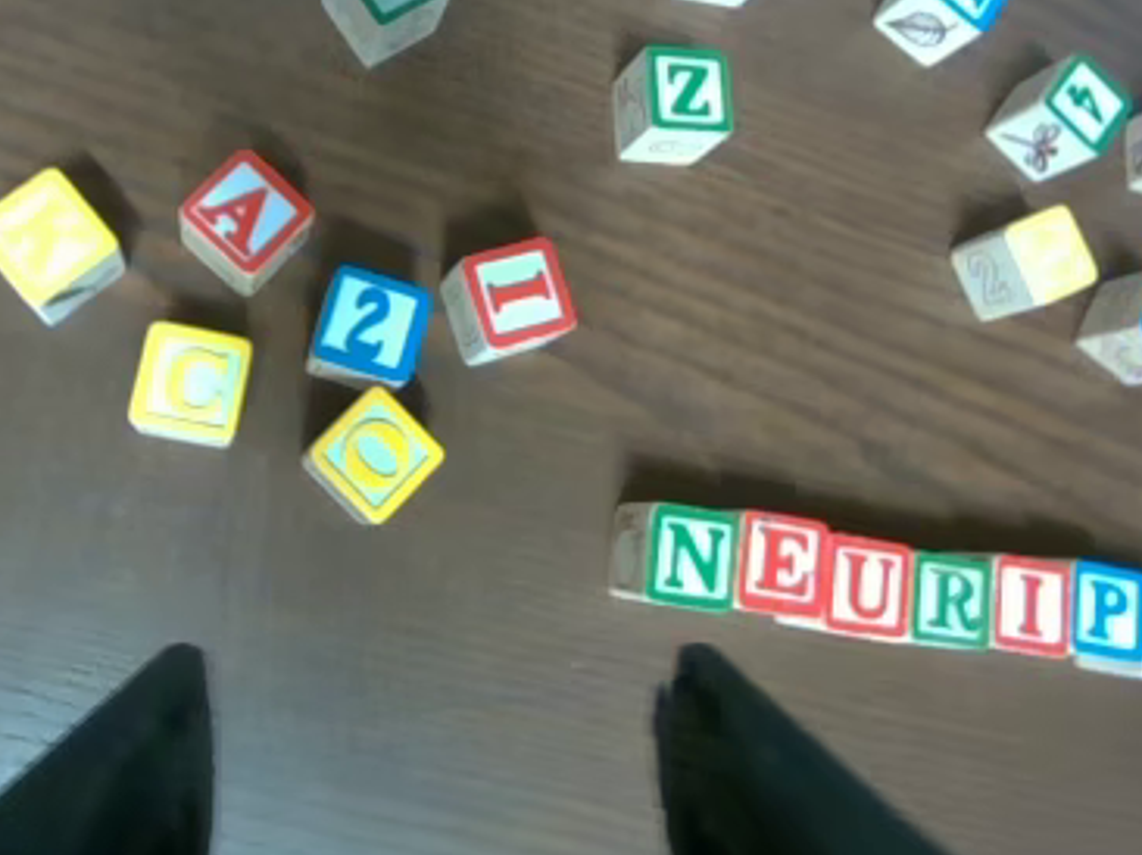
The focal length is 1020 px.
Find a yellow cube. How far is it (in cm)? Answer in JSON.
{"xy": [188, 394], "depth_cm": 28.7}
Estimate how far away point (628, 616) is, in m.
0.33
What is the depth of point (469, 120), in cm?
35.2
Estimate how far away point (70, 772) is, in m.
0.07
